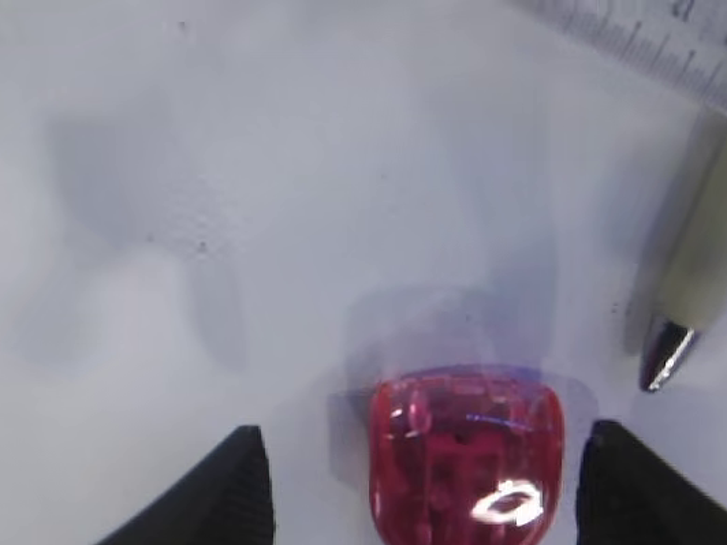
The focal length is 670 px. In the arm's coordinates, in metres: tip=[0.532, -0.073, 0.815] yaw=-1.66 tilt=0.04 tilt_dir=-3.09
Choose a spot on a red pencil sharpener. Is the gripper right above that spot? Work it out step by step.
Red pencil sharpener: pixel (468, 471)
Going straight down, the gripper lands at: (420, 427)
Gap right in the picture ≈ 0.009 m
Gap up in the picture ≈ -0.009 m
Picture right, in the arm's axes = (cos(yaw), sin(yaw)) = (cos(-1.66), sin(-1.66)) = (-0.089, -0.996)
Picture up, in the arm's axes = (-sin(yaw), cos(yaw)) = (0.996, -0.089)
Move = gap right · picture right + gap up · picture up = 0.009 · (-0.089, -0.996) + (-0.009) · (0.996, -0.089) = (-0.010, -0.008) m
New position = tip + move = (0.532, -0.073) + (-0.010, -0.008) = (0.522, -0.081) m
Length of the move = √((-0.010)² + (-0.008)²) = 0.013 m
Lined up (within 0.02 m)? 0.013 < 0.02, so yes
